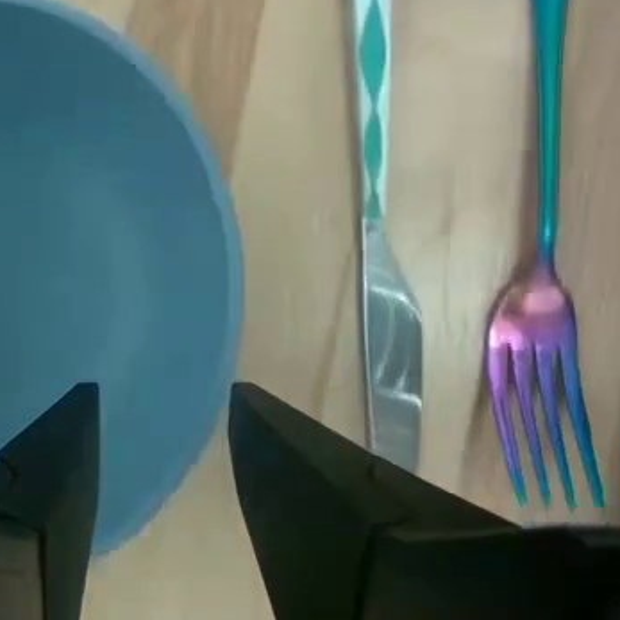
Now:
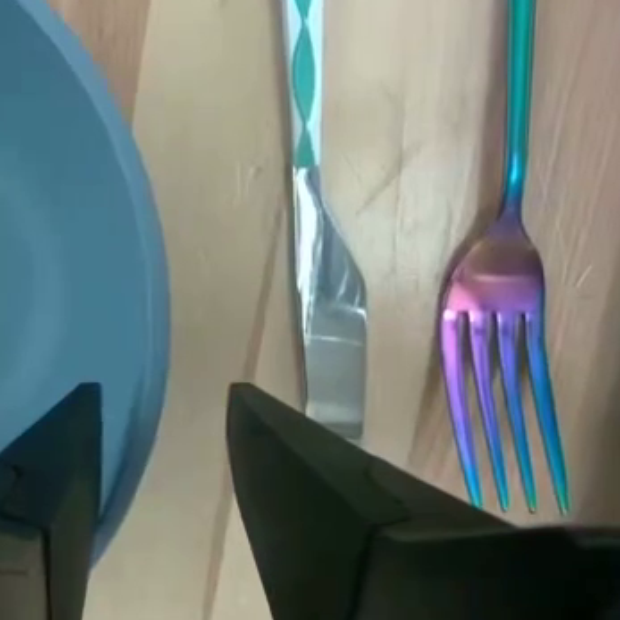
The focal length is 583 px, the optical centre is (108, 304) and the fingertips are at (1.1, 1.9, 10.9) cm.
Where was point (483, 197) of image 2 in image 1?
[521, 248]
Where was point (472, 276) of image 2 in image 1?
[513, 313]
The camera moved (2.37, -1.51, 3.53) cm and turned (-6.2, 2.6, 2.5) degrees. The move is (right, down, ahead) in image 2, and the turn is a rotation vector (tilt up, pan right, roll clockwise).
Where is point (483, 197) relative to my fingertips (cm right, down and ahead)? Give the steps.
Match in image 1: (521, 248)
Lens distortion: small
With the camera's turn undone = (521, 248) rotated by (6.2, -2.6, -2.5) degrees = (485, 169)
Disparity in y = 169 - 197 = -28 px
Pixels from centre = 169 - 304 = -135 px
Depth = (focal length * move down - pixels from centre * move ahead) / disparity = (583 * (-1.51) - (-135) * 3.53) / (-28) = (-880.33 - (-476.55)) / (-28) = -403.78 / (-28) = 14.4 cm
Right of the camera = (x - centre x) * depth / focal length = (483 - 108) * 14.4 / 583 = 9.3 cm
Down from the camera = (y - centre y) * depth / focal length = (197 - 304) * 14.4 / 583 = -2.6 cm
Offset = (right, down, depth) - fingertips = (9.3, -2.6, 14.4) - (1.1, 1.9, 10.9) = (8.2, -4.5, 3.5) cm
Is that point where the fingertips would close? no
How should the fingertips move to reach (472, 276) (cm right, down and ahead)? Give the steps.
Match in image 1: (513, 313)
Lens distortion: small
With the camera's turn undone = (513, 313) rotated by (6.2, -2.6, -2.5) degrees = (476, 234)
Disparity in y = 234 - 276 = -42 px
Pixels from centre = 234 - 304 = -70 px
Depth = (focal length * move down - pixels from centre * move ahead) / disparity = (583 * (-1.51) - (-70) * 3.53) / (-42) = (-880.33 - (-247.1)) / (-42) = -633.23 / (-42) = 15.1 cm
Right of the camera = (x - centre x) * depth / focal length = (472 - 108) * 15.1 / 583 = 9.4 cm
Down from the camera = (y - centre y) * depth / focal length = (276 - 304) * 15.1 / 583 = -0.7 cm
Offset = (right, down, depth) - fingertips = (9.4, -0.7, 15.1) - (1.1, 1.9, 10.9) = (8.3, -2.6, 4.2) cm
Is that point where the fingertips would close? no
